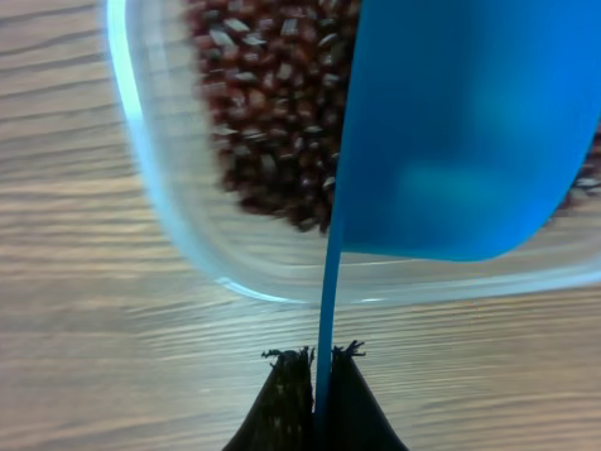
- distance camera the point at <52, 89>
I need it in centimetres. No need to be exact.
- I'd estimate 17 centimetres.
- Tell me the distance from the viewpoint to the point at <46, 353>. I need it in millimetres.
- I'd estimate 244 millimetres.
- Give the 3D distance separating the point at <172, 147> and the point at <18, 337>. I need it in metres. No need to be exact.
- 0.15 metres or so.
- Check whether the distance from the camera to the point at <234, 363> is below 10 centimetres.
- no
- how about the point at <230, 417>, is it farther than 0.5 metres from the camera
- no
